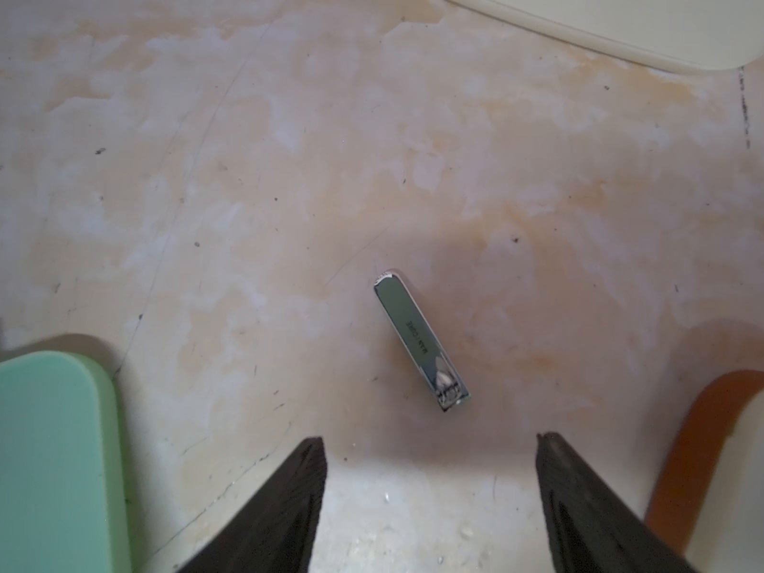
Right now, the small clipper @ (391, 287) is seven centimetres from the gripper tips.
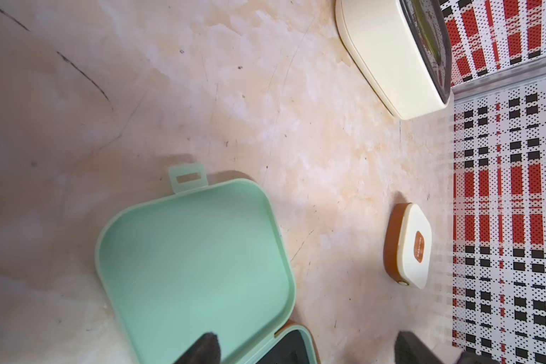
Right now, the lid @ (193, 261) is nine centimetres from the gripper tips.
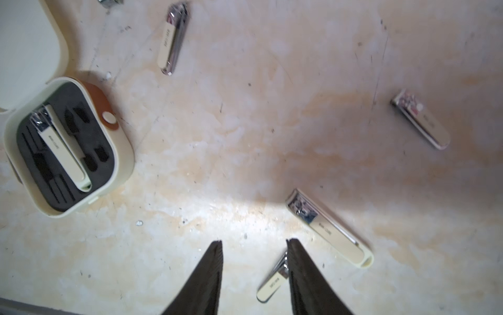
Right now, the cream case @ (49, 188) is twenty-two centimetres from the gripper tips.
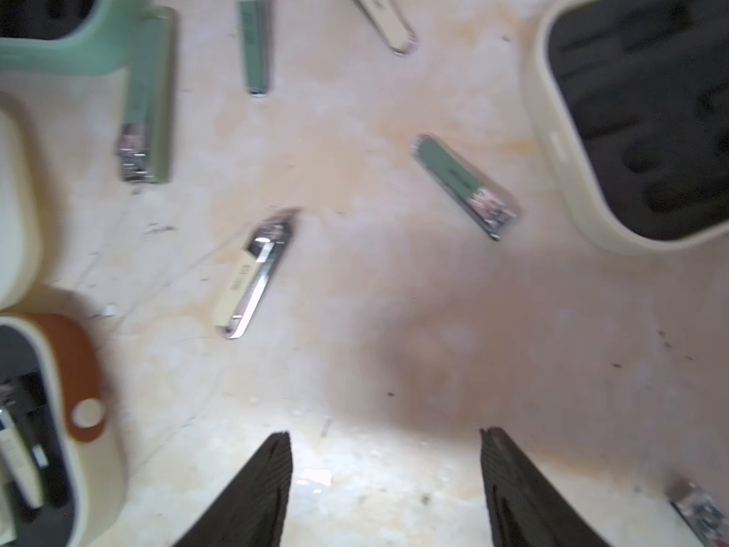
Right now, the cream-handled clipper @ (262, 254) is ten centimetres from the gripper tips.
